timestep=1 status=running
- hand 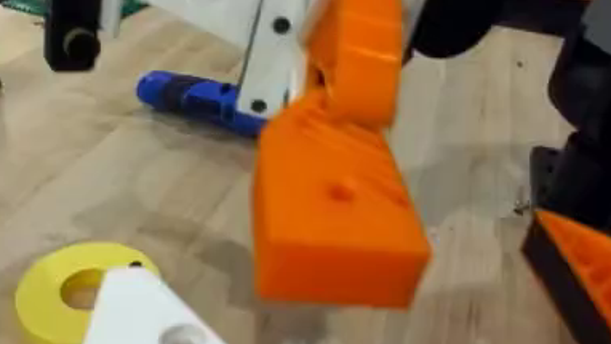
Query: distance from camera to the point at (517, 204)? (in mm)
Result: 525
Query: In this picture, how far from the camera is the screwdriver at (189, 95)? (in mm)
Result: 554
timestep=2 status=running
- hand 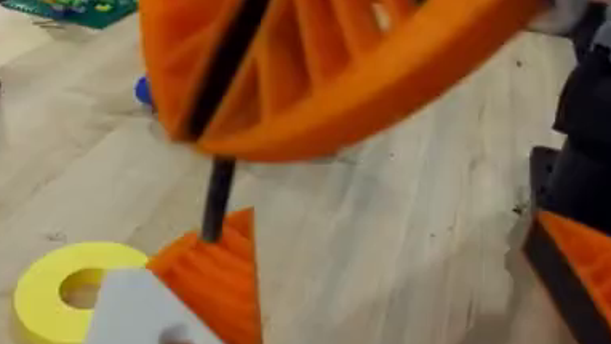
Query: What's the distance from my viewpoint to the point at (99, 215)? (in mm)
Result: 436
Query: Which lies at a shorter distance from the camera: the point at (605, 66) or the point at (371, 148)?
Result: point at (605, 66)
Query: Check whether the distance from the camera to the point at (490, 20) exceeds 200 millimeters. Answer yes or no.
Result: No
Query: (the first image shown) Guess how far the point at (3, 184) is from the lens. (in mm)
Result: 453
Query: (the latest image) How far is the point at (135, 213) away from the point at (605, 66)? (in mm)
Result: 348
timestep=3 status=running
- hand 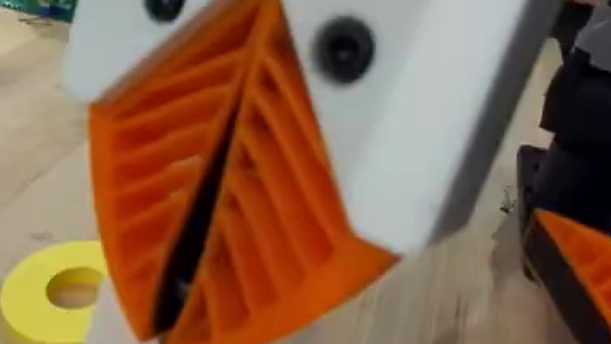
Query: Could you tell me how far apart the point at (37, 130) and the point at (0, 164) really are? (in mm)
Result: 60
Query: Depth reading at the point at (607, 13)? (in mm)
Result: 396
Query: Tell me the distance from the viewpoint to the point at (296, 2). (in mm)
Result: 106
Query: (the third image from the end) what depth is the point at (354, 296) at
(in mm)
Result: 143
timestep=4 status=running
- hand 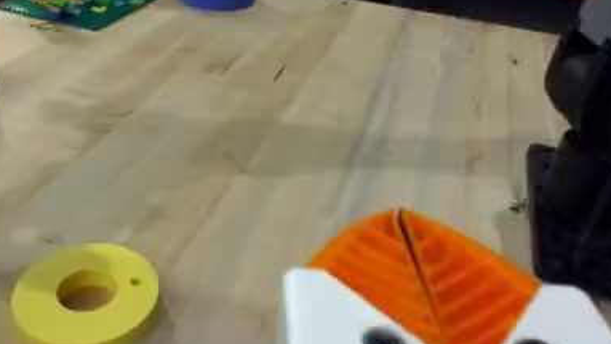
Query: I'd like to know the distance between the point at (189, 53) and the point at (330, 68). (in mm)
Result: 175
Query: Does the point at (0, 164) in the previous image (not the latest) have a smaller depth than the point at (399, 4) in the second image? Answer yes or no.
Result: No
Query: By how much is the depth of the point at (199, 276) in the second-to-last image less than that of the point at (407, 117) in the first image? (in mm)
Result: 511
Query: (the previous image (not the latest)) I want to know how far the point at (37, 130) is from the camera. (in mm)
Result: 519
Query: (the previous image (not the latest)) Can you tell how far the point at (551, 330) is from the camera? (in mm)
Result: 403
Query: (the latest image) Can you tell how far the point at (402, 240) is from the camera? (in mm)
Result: 149
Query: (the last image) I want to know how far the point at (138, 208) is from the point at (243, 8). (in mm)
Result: 510
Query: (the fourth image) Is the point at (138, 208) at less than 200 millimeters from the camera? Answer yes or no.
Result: No
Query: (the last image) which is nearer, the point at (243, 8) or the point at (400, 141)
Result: point at (400, 141)
